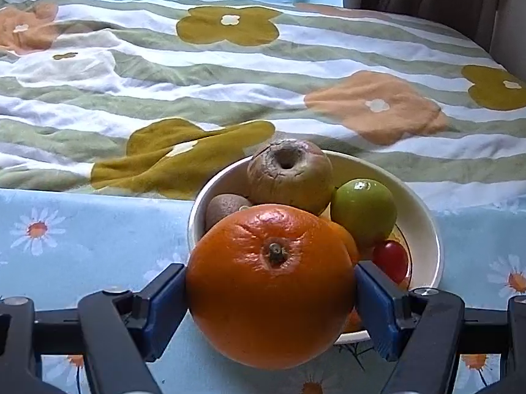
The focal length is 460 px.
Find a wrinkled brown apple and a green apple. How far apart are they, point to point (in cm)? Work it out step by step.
Wrinkled brown apple: at (291, 171), depth ≈ 34.9 cm
Green apple: at (362, 204), depth ≈ 34.5 cm
Difference across the image ≈ 6.0 cm
Depth difference = 34.9 − 34.5 = 0.4 cm
Straight-line distance = √(difference across the image² + depth difference²) = √(6.0² + 0.4²) = 6.0 cm
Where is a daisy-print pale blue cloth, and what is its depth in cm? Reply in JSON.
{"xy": [52, 248], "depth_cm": 34.4}
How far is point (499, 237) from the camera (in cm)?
39.7
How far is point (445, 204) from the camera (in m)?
0.686
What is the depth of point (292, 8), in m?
1.258
